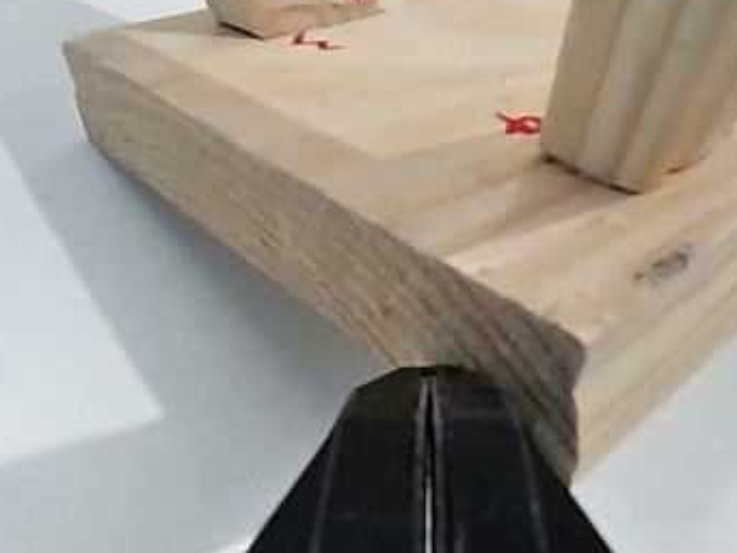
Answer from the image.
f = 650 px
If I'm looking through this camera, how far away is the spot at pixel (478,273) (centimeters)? 8.5
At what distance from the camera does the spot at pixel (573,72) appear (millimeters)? 97
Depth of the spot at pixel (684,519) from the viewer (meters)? 0.144
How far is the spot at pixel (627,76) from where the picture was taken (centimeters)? 9.2
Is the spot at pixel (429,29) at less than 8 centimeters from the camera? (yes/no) No.
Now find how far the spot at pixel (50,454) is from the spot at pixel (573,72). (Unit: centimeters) 11.3
